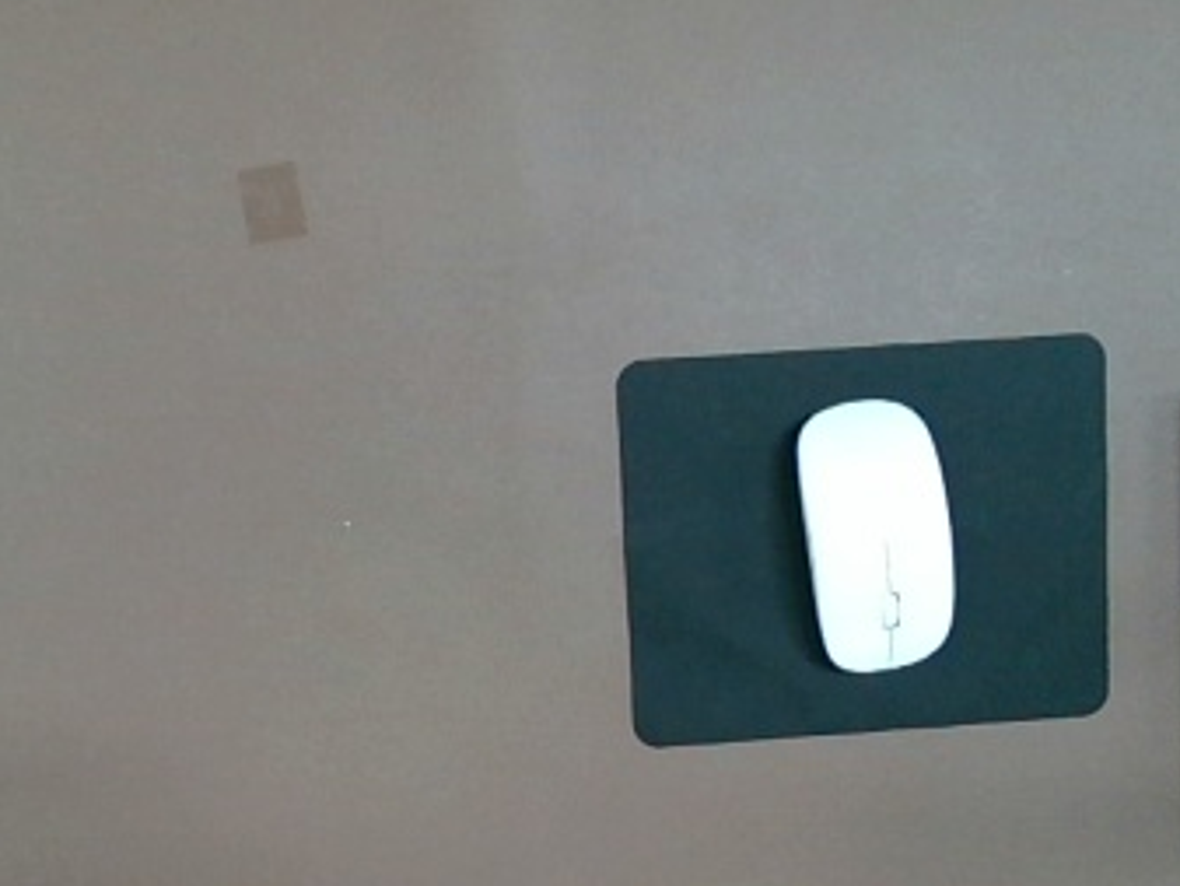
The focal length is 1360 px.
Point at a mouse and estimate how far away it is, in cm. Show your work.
Location: (866, 467)
Edge pixels: (859, 399), (898, 666)
Apparent size = sqrt((898 - 859)**2 + (666 - 399)**2) = 270 px
True size ~ 11.1 cm
Depth = focal length * true size / apparent size = 1360 * 11.1 / 270 = 55.9 cm
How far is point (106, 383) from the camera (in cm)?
54.4
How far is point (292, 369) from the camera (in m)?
0.546
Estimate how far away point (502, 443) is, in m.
0.553
